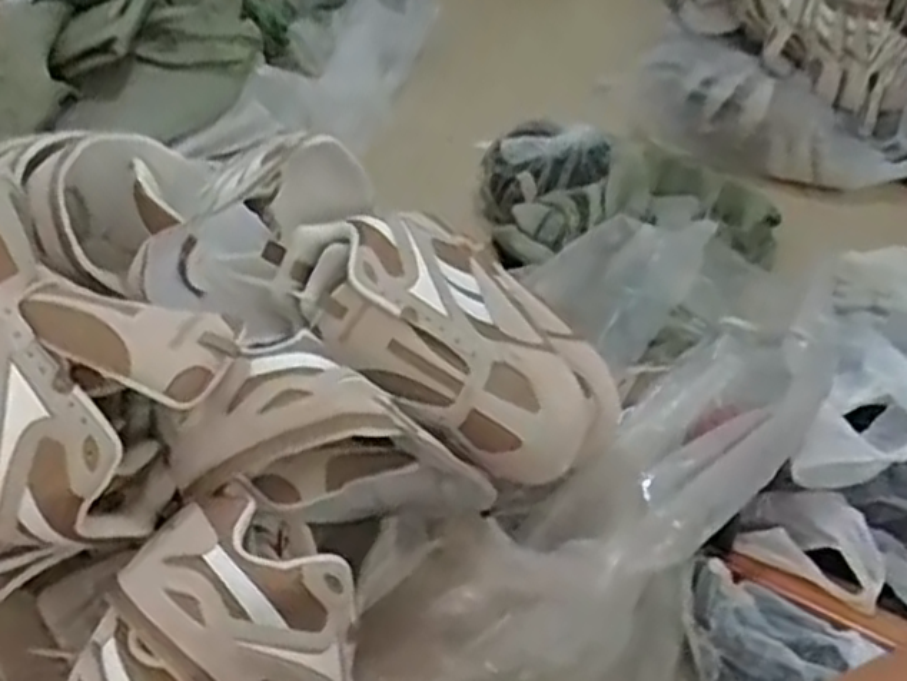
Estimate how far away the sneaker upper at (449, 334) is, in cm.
77.0
